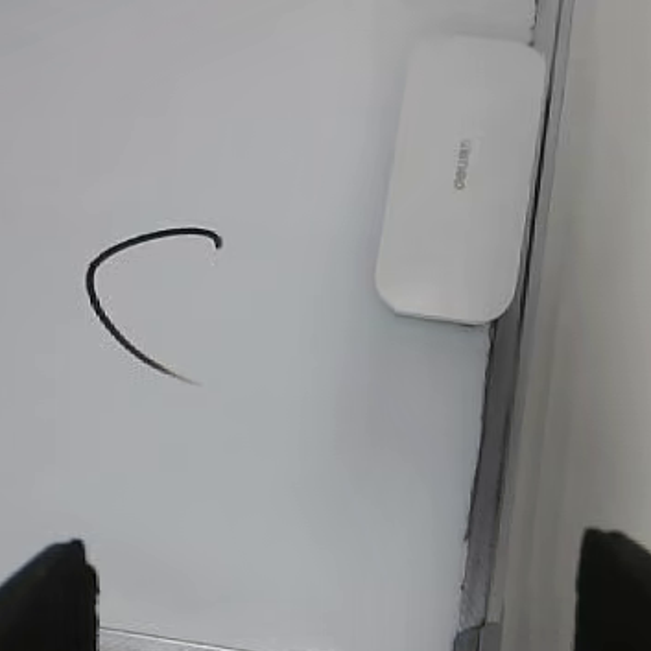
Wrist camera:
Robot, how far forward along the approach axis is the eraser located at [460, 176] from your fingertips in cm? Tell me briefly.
Something like 33.5 cm.

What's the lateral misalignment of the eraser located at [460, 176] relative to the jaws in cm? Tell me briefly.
Probably 6.8 cm to the right.

